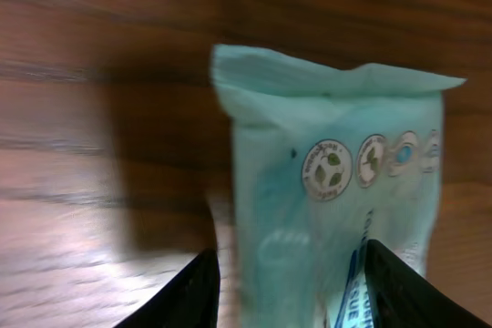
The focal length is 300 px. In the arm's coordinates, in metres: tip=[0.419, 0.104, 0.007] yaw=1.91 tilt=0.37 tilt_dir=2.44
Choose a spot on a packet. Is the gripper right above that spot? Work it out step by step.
Packet: at (337, 128)
Where the gripper would land: (272, 253)
Error right in the picture ≈ 0.023 m
Error up in the picture ≈ 0.044 m
Picture right, in the arm's axes = (cos(yaw), sin(yaw)) = (cos(1.91), sin(1.91)) = (-0.333, 0.943)
Picture up, in the arm's axes = (-sin(yaw), cos(yaw)) = (-0.943, -0.333)
Move = error right × picture right + error up × picture up = 0.023 × (-0.333, 0.943) + 0.044 × (-0.943, -0.333) = (-0.049, 0.007) m
New position = tip + move = (0.419, 0.104) + (-0.049, 0.007) = (0.370, 0.111) m
Length of the move = √((-0.049)² + 0.007²) = 0.049 m
Lined up (within 0.02 m)? 0.049 ≥ 0.02, so no
